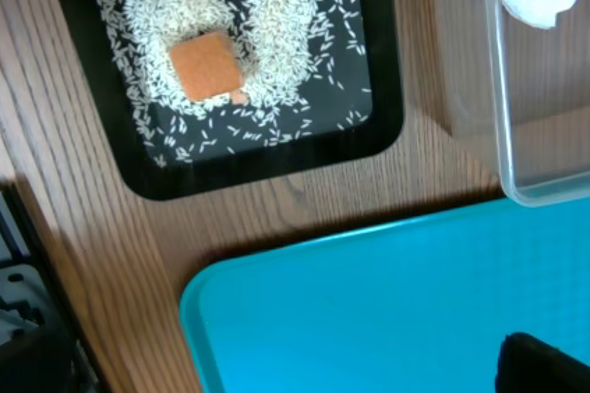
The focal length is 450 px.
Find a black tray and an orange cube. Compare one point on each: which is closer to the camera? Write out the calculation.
Black tray: pixel (158, 183), depth ≈ 32.2 cm
Orange cube: pixel (204, 60), depth ≈ 28.0 cm
Comparison: 28.0 < 32.2
Answer: orange cube
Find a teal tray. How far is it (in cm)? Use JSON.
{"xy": [349, 325], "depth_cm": 39.5}
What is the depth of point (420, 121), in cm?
33.6
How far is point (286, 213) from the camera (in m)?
0.353
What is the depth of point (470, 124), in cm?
31.5
